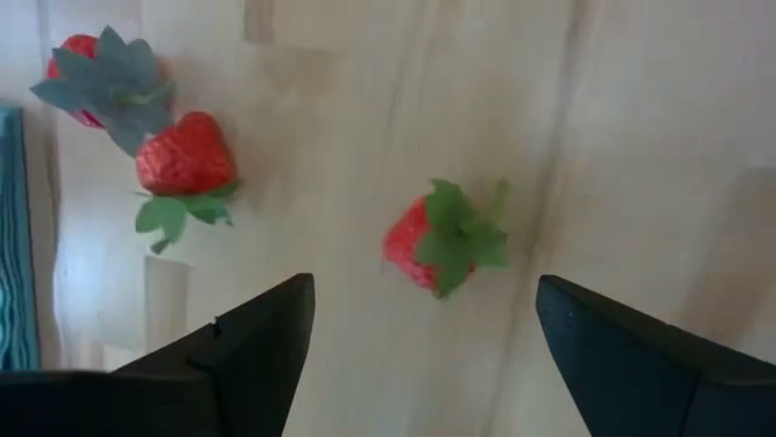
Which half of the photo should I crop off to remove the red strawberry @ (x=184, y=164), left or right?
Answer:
Left
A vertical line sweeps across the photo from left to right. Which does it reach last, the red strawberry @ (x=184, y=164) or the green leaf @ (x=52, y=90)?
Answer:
The red strawberry
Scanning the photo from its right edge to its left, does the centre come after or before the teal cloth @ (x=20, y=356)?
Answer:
Before
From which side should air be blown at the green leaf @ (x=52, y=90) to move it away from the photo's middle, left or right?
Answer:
Right
